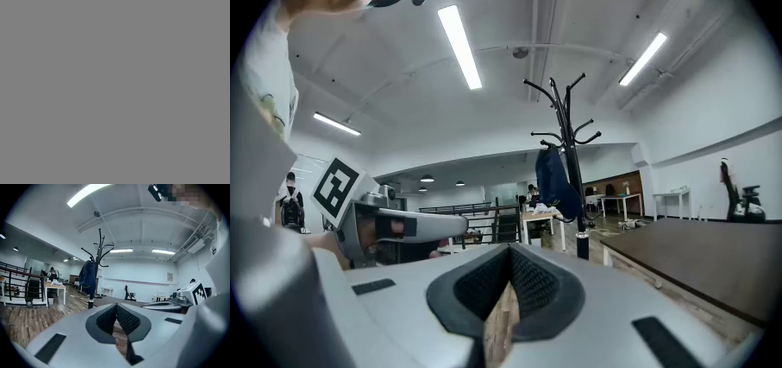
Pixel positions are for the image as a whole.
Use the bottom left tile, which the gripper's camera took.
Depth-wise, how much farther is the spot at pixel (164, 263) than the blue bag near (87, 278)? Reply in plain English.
The extra depth of the spot at pixel (164, 263) over the blue bag near (87, 278) is 8.6 feet.
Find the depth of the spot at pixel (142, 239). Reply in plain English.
The spot at pixel (142, 239) has a depth from the camera of 7.5 feet.
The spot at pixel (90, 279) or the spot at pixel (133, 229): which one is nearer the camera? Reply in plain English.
Between the spot at pixel (90, 279) and the spot at pixel (133, 229), the one closer to the camera is the spot at pixel (90, 279).
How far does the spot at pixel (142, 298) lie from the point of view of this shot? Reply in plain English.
The image puts the spot at pixel (142, 298) at a depth of 10.8 feet.
